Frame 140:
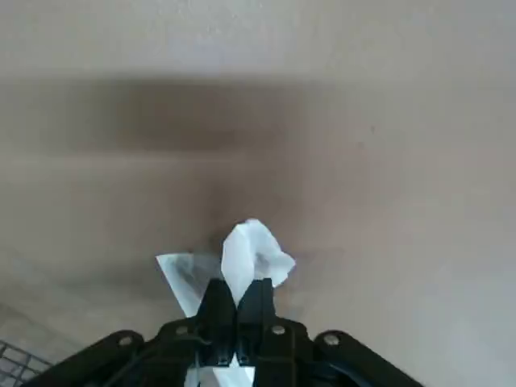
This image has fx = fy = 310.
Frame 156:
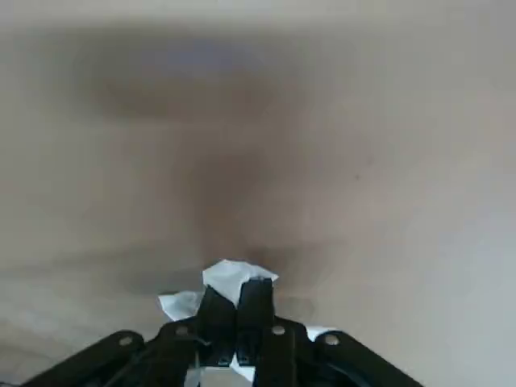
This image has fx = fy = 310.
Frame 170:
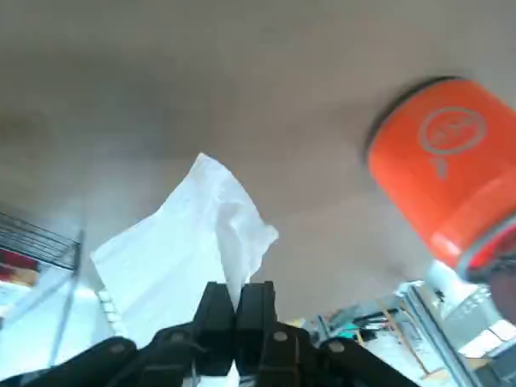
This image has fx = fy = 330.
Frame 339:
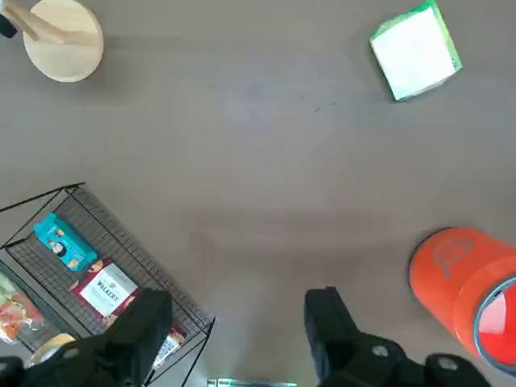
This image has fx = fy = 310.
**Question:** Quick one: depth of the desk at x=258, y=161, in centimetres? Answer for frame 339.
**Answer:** 61.0

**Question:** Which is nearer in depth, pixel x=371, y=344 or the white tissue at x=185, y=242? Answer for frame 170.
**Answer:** white tissue at x=185, y=242

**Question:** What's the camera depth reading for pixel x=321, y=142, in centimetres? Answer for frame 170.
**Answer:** 44.6

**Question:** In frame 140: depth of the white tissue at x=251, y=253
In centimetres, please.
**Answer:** 16.2

